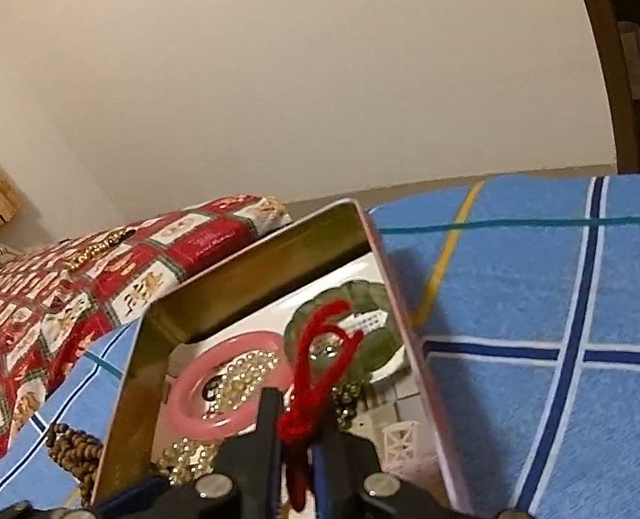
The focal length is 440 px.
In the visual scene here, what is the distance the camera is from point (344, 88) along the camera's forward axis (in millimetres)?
1238

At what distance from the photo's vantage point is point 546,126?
1.039 m

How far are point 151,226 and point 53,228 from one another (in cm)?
185.6

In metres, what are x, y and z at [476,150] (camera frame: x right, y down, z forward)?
(0.458, -0.321, 1.195)

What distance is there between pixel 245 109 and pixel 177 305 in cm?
130.7

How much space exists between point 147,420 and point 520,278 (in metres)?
0.206

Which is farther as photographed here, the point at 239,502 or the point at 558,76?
the point at 558,76

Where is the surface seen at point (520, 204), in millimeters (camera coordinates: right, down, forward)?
(112, -32, 226)

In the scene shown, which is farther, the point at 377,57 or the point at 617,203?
the point at 377,57

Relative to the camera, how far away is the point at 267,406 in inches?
4.10

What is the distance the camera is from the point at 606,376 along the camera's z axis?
0.136 metres

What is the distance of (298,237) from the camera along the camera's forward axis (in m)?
0.247

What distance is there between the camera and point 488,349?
17.7 centimetres

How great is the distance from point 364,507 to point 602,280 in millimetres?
153

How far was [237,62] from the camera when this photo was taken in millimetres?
1309

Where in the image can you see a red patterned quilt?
(17, 347)

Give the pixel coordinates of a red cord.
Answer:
(320,368)

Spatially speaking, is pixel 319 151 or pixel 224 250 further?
pixel 319 151

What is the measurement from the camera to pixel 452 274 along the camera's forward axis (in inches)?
8.61
